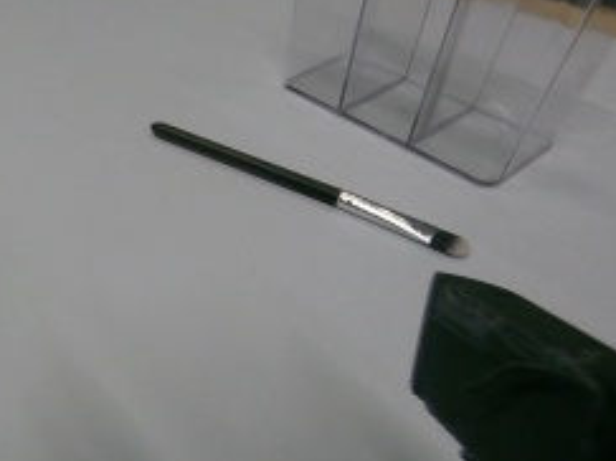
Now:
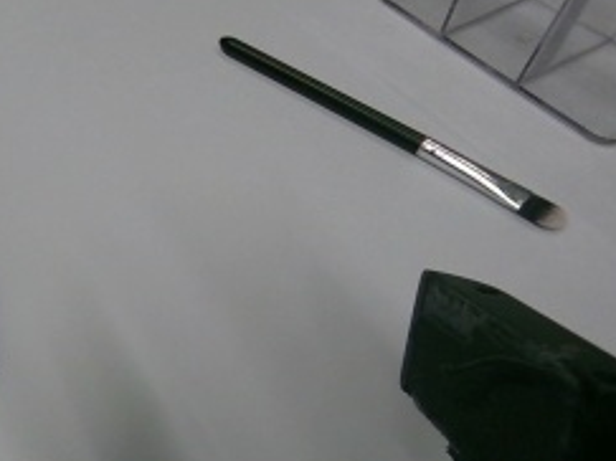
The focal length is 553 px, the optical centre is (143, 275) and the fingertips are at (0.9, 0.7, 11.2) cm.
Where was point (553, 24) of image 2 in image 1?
[425, 97]
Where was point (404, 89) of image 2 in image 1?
[316, 155]
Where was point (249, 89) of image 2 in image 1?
[182, 165]
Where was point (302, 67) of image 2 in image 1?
[227, 142]
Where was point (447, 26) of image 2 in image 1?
[343, 104]
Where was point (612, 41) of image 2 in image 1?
[474, 108]
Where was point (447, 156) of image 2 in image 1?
[363, 205]
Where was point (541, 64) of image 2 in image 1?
[423, 128]
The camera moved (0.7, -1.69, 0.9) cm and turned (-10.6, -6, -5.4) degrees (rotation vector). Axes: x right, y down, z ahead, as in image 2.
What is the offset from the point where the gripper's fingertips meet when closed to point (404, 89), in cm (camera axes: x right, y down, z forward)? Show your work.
Same point in image 1: (316, 155)
Lens distortion: small
With the camera's turn undone = (316, 155) rotated by (10.6, 6, 5.4) degrees = (412, 56)
Disparity in y = 56 - 89 = -33 px
Pixels from centre = 56 - 275 = -219 px
Depth = (focal length * move down - pixels from centre * move ahead) / disparity = (553 * (-1.69) - (-219) * 0.9) / (-33) = (-934.57 - (-197.1)) / (-33) = -737.47 / (-33) = 22.3 cm
Right of the camera = (x - centre x) * depth / focal length = (404 - 143) * 22.3 / 553 = 10.5 cm
Down from the camera = (y - centre y) * depth / focal length = (89 - 275) * 22.3 / 553 = -7.5 cm
From the fingertips = (right, down, depth) - fingertips = (10.5, -7.5, 22.3) - (0.9, 0.7, 11.2) = (9.6, -8.2, 11.1) cm
Between the fingers? no
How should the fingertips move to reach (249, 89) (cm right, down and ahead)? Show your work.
Same point in image 1: (182, 165)
Lens distortion: small
With the camera's turn undone = (182, 165) rotated by (10.6, 6, 5.4) degrees = (261, 58)
Disparity in y = 58 - 89 = -31 px
Pixels from centre = 58 - 275 = -217 px
Depth = (focal length * move down - pixels from centre * move ahead) / disparity = (553 * (-1.69) - (-217) * 0.9) / (-31) = (-934.57 - (-195.3)) / (-31) = -739.27 / (-31) = 23.8 cm
Right of the camera = (x - centre x) * depth / focal length = (249 - 143) * 23.8 / 553 = 4.6 cm
Down from the camera = (y - centre y) * depth / focal length = (89 - 275) * 23.8 / 553 = -8.0 cm
From the fingertips = (right, down, depth) - fingertips = (4.6, -8.0, 23.8) - (0.9, 0.7, 11.2) = (3.7, -8.7, 12.6) cm
Between the fingers? no
